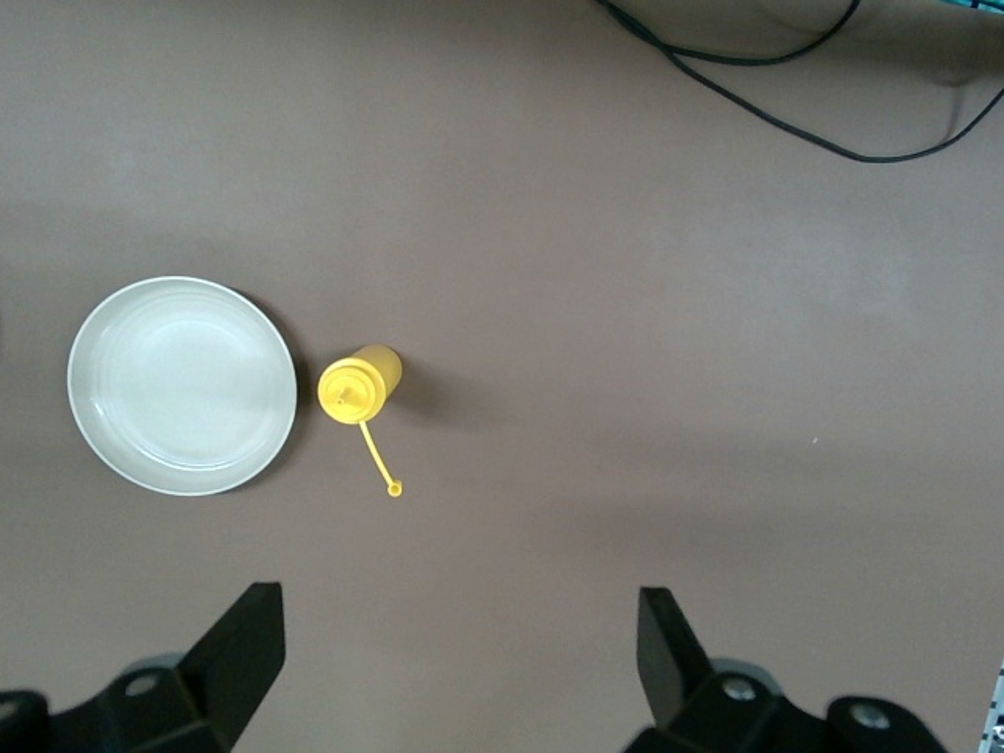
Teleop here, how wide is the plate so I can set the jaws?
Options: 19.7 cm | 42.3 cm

19.7 cm

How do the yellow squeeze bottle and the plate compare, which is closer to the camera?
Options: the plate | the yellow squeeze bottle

the yellow squeeze bottle

